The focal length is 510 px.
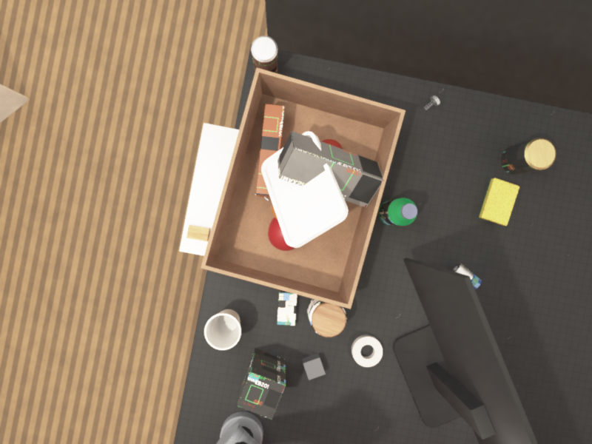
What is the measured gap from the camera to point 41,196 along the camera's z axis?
2.058 metres

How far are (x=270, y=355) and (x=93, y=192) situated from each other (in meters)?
1.271

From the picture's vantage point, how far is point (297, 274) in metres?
1.153

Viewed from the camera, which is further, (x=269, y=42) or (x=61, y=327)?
(x=61, y=327)

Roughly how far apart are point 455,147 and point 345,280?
0.399 meters

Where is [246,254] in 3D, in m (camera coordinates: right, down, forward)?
(-0.111, 0.072, 1.149)

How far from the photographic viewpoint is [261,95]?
3.756 ft

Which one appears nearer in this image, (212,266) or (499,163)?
(212,266)

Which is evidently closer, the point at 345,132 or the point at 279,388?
the point at 279,388

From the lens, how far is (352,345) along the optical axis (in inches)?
45.36

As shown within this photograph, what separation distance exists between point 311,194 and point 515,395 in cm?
48.0

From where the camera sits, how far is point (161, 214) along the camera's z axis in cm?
207.4

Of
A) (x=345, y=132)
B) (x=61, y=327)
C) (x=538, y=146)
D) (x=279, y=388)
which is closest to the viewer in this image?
(x=279, y=388)

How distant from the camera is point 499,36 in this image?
4.273ft

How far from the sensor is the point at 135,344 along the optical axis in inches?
81.56

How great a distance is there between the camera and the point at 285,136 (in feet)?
3.777

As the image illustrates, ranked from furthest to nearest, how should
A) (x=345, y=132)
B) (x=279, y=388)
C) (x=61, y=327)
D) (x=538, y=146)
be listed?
(x=61, y=327) → (x=345, y=132) → (x=538, y=146) → (x=279, y=388)

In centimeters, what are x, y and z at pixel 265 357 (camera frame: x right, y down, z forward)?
(-6.7, 29.4, 111.0)

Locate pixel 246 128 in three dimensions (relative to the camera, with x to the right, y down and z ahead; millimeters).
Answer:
(-100, -190, 1037)

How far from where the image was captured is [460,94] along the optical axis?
1167 millimetres

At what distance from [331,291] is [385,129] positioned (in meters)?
0.378

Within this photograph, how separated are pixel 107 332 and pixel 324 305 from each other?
4.393ft

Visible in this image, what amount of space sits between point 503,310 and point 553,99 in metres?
0.888
